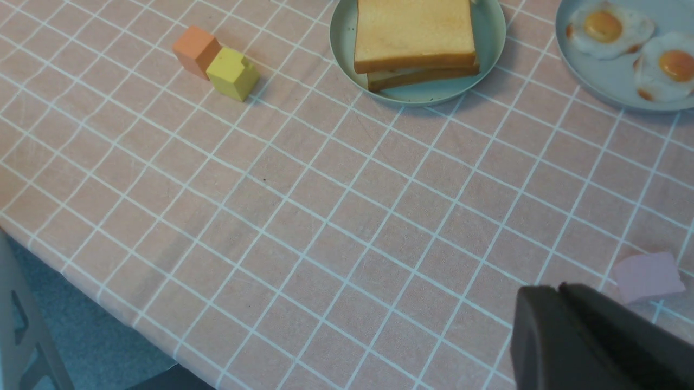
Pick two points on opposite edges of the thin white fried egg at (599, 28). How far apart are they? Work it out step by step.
Real size ≈ 7.9 cm
Opposite edges: (570, 19), (643, 43)
Size in pixels = √((643 − 570)² + (43 − 19)²) = 77 px
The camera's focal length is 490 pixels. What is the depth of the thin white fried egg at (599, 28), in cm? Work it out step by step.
Distance from the camera = focal length × real size ÷ size in pixels = 490 × 7.9 ÷ 77 = 50.3 cm
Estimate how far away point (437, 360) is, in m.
0.419
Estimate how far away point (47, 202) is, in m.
0.504
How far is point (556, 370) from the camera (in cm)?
8.3
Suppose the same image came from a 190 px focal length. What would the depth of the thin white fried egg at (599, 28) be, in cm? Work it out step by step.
Distance from the camera = focal length × real size ÷ size in pixels = 190 × 7.9 ÷ 77 = 19.5 cm
